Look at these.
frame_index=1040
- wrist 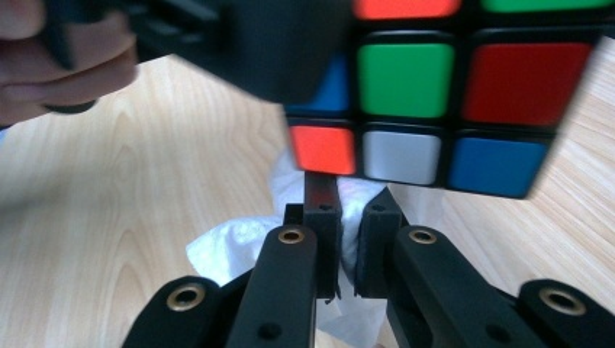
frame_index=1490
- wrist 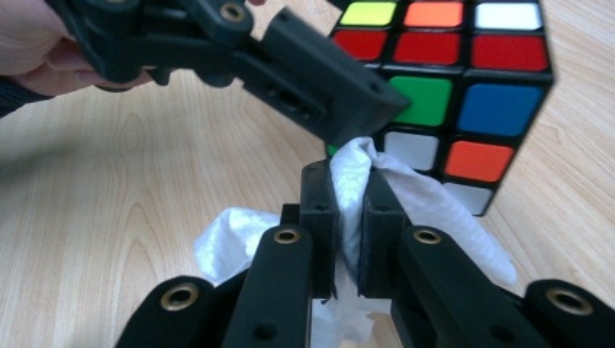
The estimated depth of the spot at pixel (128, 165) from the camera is 239 mm.
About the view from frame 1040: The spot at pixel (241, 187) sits 242 mm from the camera.
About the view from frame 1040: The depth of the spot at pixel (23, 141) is 313 mm.
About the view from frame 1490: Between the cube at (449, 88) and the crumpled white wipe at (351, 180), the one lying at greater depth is the crumpled white wipe.
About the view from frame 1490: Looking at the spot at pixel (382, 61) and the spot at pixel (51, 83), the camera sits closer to the spot at pixel (382, 61).
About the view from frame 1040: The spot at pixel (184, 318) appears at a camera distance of 62 mm.
